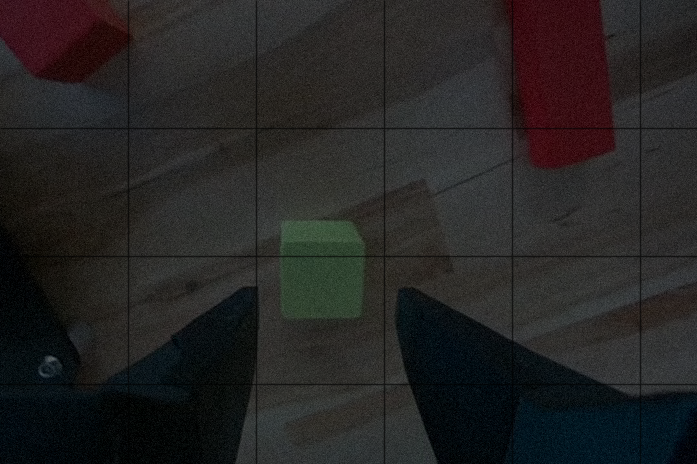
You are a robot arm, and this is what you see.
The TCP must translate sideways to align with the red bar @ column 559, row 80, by 83 millimetres to the right.
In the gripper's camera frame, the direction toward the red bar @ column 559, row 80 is up.
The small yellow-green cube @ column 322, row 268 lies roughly 27 millimetres from the fingertips.
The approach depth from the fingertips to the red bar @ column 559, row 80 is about 61 millimetres.
